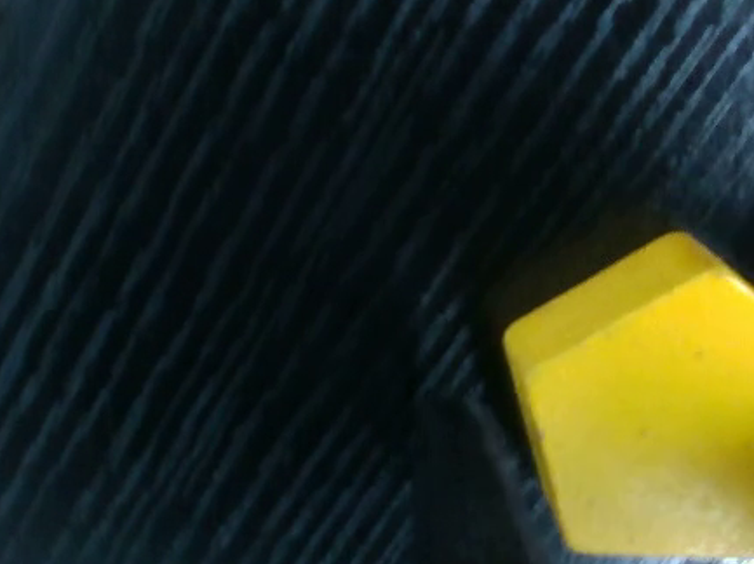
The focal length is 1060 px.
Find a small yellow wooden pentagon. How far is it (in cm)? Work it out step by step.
Position in the image: (660, 376)
Endpoints: (657, 241), (657, 554)
Span in pixels = 554 - 241 = 313 px
Actual span ≈ 3.4 cm
Depth = focal length × actual span / span in pixels = 1060 × 3.4 / 313 = 11.5 cm
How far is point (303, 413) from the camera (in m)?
0.124
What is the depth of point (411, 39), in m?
0.111
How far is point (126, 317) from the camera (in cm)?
12.2
